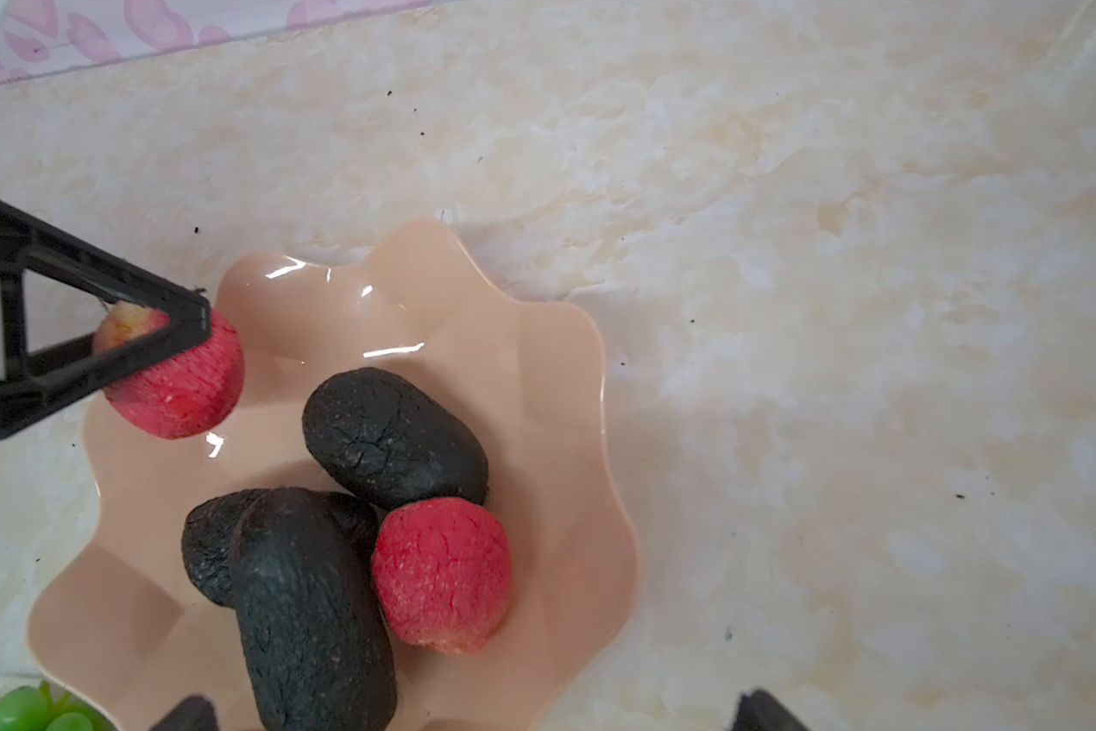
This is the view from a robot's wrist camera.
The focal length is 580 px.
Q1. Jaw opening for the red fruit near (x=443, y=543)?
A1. A grasp on the red fruit near (x=443, y=543) requires a jaw opening of about 0.052 meters.

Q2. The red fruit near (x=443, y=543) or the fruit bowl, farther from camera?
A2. Given the red fruit near (x=443, y=543) and the fruit bowl, the farther one from the lens is the fruit bowl.

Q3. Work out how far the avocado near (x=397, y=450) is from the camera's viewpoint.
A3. From the viewpoint of this photo, the avocado near (x=397, y=450) is 0.247 meters away.

